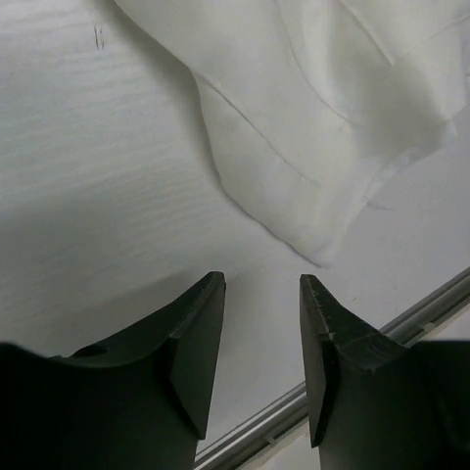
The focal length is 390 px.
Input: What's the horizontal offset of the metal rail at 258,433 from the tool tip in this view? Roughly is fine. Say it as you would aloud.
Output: Left four millimetres
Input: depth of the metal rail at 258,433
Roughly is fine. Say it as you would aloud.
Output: Two hundred twenty-eight millimetres
